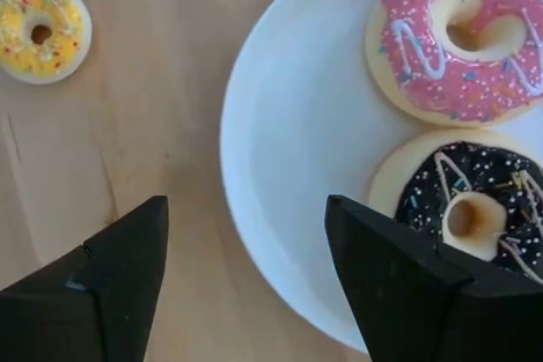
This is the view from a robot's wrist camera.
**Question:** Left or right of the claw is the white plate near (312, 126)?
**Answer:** To bring the tool in line with the white plate near (312, 126), nudge it right.

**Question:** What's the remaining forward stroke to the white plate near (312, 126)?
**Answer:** In the pointing direction, the distance still to close between the jaws and the white plate near (312, 126) is 3 inches.

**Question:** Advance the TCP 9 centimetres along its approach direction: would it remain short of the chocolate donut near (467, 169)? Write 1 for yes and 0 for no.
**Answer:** 0

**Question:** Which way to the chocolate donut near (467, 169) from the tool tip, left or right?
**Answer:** To grasp the chocolate donut near (467, 169), the jaws have to slide right.

